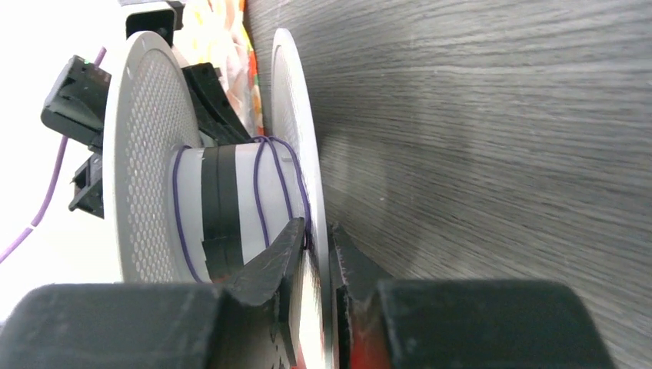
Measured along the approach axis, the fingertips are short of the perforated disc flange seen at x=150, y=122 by 4 centimetres.
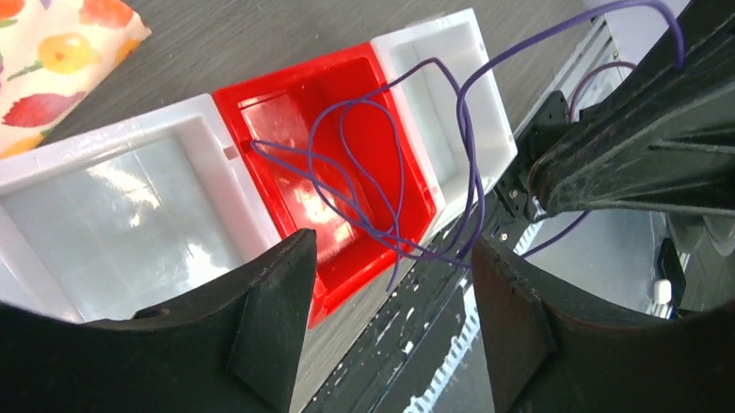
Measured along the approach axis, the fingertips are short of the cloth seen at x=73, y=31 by 14 centimetres.
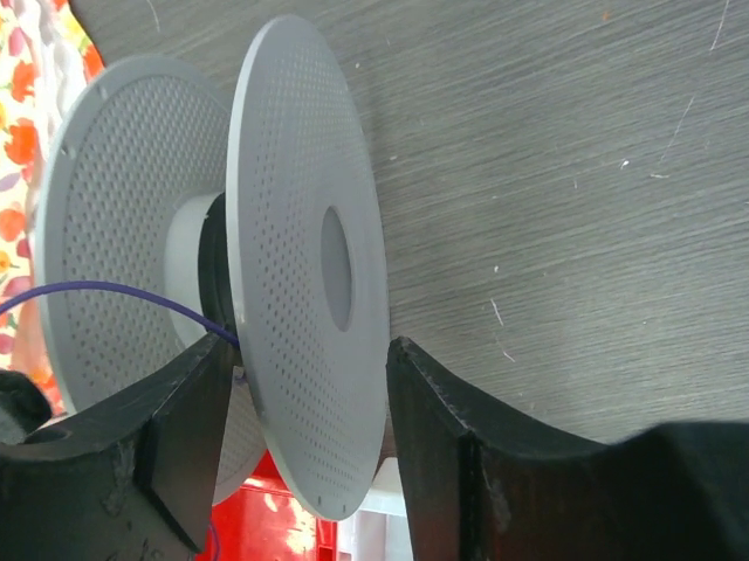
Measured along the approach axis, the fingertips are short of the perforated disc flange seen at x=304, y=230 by 4 centimetres.
